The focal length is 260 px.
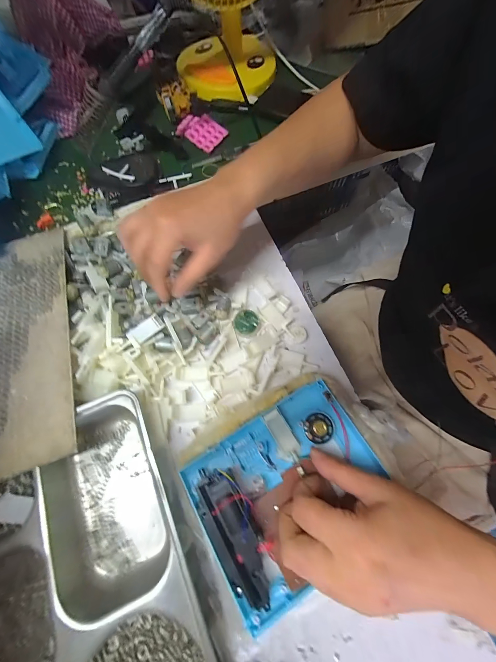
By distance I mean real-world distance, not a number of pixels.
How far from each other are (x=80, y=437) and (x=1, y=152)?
0.42 m

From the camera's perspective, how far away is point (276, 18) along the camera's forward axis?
55.1cm

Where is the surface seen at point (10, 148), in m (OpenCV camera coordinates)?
(-0.352, -0.271, 0.372)

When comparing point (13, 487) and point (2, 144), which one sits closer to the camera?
point (13, 487)

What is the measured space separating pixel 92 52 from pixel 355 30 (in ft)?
1.81

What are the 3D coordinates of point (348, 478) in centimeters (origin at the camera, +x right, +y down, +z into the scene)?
(8.2, 11.9, 21.7)

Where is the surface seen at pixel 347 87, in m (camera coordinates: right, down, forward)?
(0.104, -0.254, 0.262)

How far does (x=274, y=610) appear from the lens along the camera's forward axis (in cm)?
21.3

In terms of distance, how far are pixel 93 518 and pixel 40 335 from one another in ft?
0.66

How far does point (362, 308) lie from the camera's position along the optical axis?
0.40 m

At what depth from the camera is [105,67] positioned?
56.7 centimetres

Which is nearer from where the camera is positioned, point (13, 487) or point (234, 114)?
point (13, 487)

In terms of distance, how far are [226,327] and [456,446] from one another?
1.042 feet

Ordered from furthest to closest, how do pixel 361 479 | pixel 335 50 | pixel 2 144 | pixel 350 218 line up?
pixel 350 218, pixel 335 50, pixel 2 144, pixel 361 479

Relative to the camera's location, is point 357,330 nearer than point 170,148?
Yes

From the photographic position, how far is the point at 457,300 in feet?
0.59

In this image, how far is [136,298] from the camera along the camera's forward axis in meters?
0.34

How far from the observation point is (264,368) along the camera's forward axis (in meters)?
0.32

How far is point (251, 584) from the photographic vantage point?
0.21m

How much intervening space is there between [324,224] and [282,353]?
1.971 feet

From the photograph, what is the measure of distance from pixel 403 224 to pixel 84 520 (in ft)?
2.56

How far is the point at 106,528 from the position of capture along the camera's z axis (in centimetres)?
26.2

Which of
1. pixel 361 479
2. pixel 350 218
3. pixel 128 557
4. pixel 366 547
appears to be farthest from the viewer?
pixel 350 218
